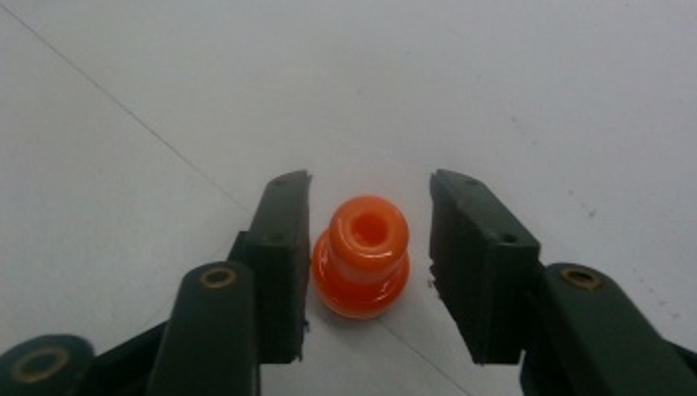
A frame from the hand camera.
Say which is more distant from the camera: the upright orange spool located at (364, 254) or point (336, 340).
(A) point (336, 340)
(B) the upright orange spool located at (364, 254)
A
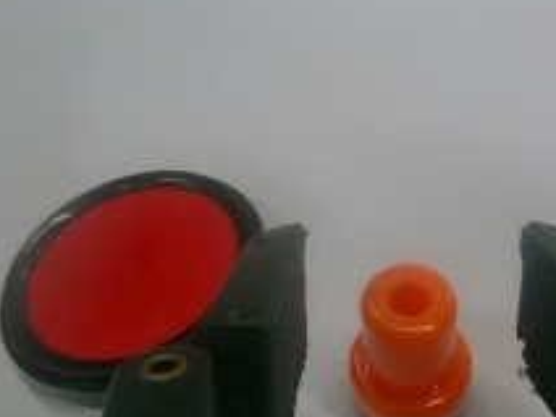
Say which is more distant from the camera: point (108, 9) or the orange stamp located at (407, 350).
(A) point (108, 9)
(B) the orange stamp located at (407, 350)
A
